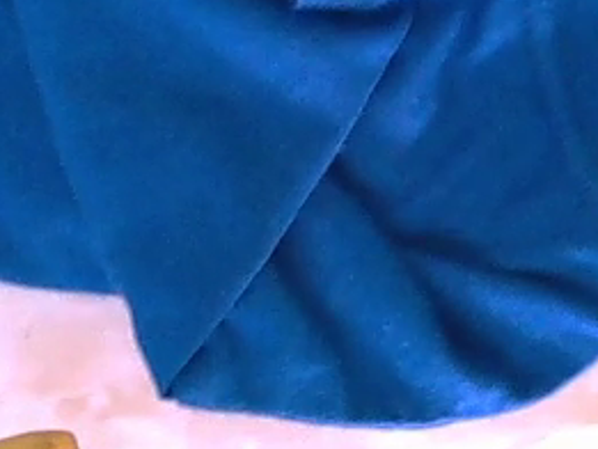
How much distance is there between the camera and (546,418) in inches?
9.71

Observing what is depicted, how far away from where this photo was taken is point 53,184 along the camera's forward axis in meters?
0.238

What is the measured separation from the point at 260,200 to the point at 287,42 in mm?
39

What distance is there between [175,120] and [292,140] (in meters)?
0.029

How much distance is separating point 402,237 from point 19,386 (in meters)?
0.110

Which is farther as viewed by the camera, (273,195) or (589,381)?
(589,381)

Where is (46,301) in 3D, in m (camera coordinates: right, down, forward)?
(-0.066, 0.020, 0.250)

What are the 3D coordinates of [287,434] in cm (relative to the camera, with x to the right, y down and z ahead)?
(-0.3, 5.6, 25.2)

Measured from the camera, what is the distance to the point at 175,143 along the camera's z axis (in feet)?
0.721

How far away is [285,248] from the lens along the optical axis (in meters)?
0.224

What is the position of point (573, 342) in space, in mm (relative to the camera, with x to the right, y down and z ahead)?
(71, 31, 232)

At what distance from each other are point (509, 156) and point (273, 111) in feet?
0.203

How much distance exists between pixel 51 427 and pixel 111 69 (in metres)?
0.103

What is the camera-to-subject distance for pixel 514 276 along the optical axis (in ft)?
0.762

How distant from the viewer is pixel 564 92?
0.226m

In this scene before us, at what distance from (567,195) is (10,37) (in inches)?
5.85

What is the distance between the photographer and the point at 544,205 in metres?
0.230

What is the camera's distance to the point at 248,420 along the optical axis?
9.91 inches

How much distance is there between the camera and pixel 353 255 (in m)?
0.232
